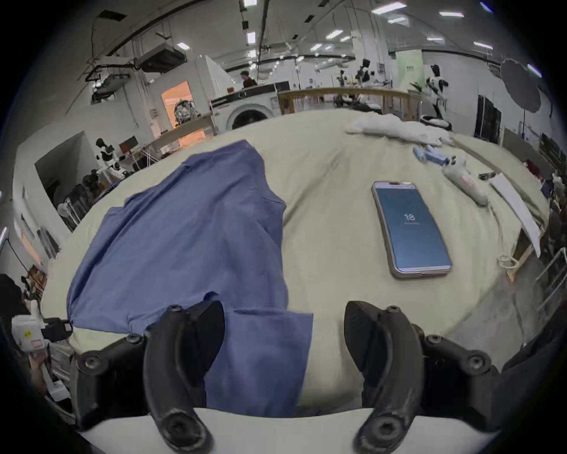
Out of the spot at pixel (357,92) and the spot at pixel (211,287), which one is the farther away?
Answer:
It's the spot at pixel (357,92).
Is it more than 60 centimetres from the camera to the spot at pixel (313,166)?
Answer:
no
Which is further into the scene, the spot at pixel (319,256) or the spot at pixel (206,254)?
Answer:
It would be the spot at pixel (206,254).
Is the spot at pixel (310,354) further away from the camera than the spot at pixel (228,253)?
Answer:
no
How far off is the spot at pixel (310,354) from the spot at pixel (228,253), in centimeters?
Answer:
approx 13.8 centimetres
